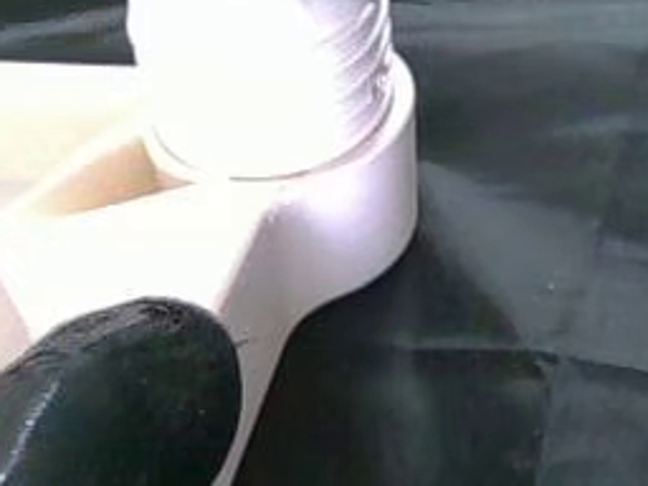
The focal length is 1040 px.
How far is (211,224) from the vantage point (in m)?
0.20

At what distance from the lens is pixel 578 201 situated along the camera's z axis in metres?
0.26

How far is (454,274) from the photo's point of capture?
247 millimetres

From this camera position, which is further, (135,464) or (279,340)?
(279,340)

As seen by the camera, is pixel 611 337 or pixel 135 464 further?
pixel 611 337

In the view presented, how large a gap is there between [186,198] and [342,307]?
0.05 meters

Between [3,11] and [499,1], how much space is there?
0.538 ft

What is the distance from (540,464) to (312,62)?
9.3cm

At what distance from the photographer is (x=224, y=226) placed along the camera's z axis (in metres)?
0.20

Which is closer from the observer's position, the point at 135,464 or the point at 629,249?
the point at 135,464

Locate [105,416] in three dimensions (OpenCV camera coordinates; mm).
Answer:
(-16, 13, 77)

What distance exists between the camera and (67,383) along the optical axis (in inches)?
3.08

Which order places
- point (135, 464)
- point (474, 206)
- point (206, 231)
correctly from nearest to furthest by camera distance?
point (135, 464), point (206, 231), point (474, 206)

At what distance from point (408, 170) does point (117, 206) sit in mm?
68

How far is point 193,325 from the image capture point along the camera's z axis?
3.80 inches

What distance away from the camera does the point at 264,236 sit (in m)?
0.21

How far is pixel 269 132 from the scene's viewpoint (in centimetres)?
21.1

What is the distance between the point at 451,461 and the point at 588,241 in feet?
0.23

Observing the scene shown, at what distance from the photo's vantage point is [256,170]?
217mm

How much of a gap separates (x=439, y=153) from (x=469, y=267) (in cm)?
4.4

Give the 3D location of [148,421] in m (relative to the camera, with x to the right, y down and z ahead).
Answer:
(-0.014, 0.014, 0.081)

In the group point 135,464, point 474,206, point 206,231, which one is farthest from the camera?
point 474,206

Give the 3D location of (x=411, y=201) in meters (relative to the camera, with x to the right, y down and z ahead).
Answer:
(0.021, -0.010, 0.244)
